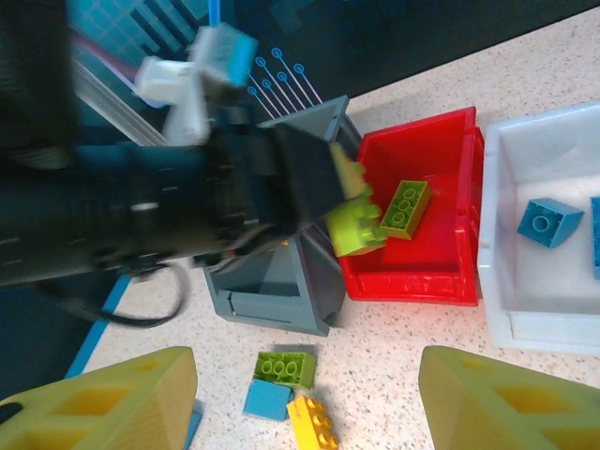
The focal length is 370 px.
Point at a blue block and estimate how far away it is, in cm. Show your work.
Location: (548, 222)
Edge pixels: (541, 244), (558, 202)
Size in the image = sqrt((558 - 541)**2 + (244 - 202)**2) = 45 px
True size ~ 3.7 cm
Distance from the camera = focal length * true size / size in the image = 370 * 3.7 / 45 = 30.4 cm
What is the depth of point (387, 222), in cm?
39.9
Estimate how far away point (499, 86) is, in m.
0.45
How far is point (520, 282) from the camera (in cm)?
30.7
